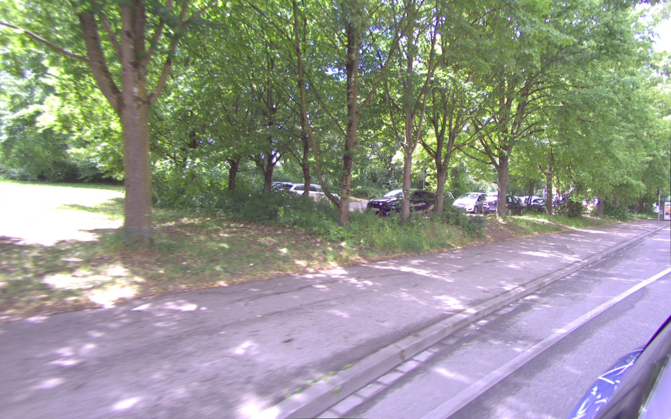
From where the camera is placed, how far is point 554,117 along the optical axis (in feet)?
46.0

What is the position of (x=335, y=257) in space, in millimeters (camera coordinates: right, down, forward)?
(91, 1063, 7360)

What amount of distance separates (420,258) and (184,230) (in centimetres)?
571

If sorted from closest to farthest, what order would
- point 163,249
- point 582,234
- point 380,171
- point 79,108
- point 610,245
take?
1. point 163,249
2. point 79,108
3. point 610,245
4. point 582,234
5. point 380,171

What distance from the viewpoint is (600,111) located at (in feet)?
37.3

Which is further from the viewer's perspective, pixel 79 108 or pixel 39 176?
pixel 39 176

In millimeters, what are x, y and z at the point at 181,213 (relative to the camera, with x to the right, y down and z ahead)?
(-5237, 256, 12161)

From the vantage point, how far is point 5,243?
6210 millimetres

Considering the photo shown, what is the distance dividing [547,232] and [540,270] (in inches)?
404

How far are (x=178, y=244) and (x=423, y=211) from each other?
7.63 meters

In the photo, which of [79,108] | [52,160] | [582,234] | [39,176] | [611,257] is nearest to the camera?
[79,108]

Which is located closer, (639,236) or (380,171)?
(639,236)

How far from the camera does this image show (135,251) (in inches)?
230

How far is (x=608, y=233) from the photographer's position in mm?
17587

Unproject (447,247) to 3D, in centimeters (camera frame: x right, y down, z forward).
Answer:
(334, 117, 994)

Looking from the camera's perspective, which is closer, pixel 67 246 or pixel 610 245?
pixel 67 246

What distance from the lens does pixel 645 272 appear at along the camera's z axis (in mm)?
7947

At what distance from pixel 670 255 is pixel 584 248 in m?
2.58

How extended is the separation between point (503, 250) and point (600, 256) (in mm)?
2915

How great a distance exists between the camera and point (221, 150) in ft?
34.8

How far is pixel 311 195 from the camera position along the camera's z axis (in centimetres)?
1463

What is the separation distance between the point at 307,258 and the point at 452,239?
564cm

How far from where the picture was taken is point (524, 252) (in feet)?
32.2
